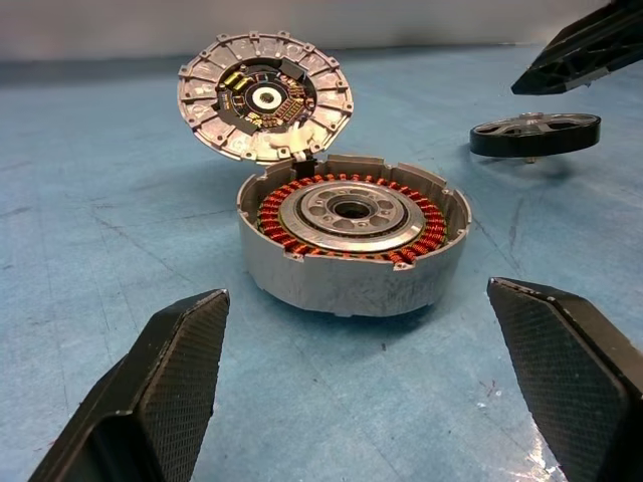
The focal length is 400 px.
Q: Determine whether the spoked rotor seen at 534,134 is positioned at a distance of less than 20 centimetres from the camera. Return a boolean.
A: False
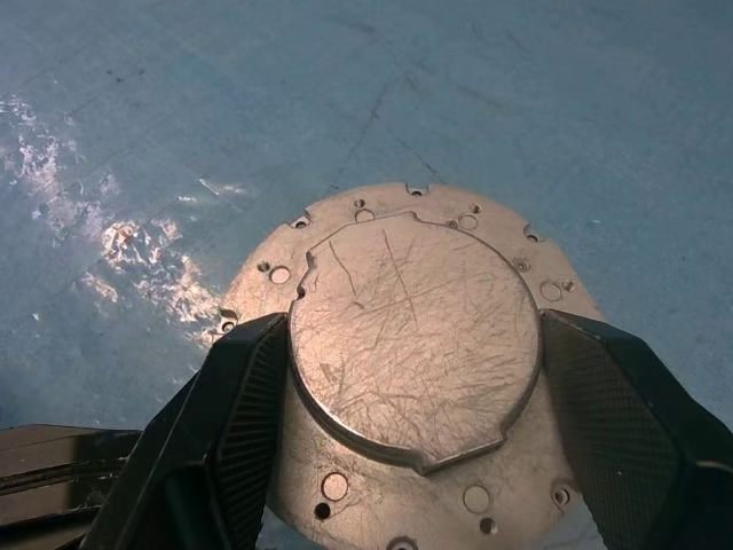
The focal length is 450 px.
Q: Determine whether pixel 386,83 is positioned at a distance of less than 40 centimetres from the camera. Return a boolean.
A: True
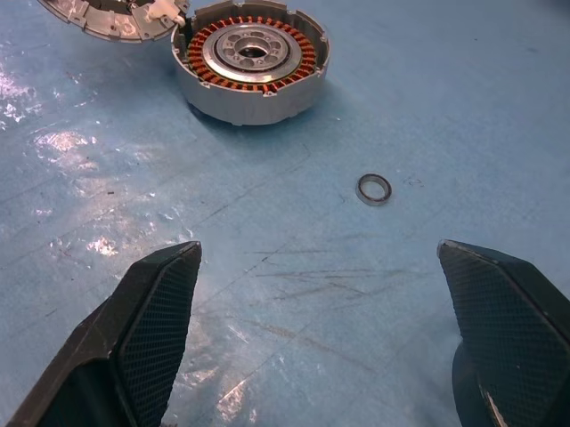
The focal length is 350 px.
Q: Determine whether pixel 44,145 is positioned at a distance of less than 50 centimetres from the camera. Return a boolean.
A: True
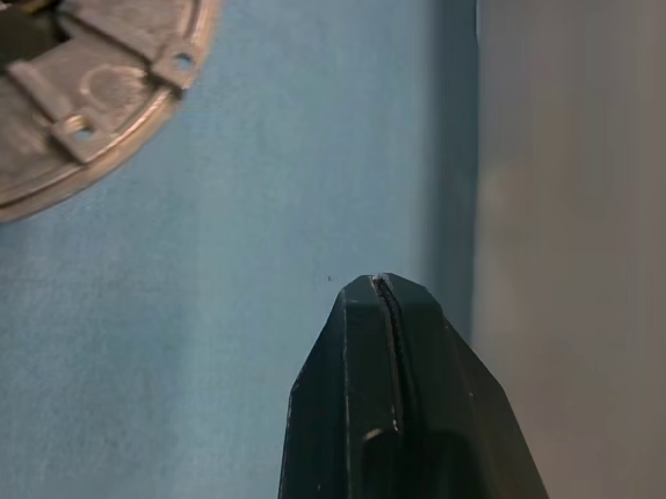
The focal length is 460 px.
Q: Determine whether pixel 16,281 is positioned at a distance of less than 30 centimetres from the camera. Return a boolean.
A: True
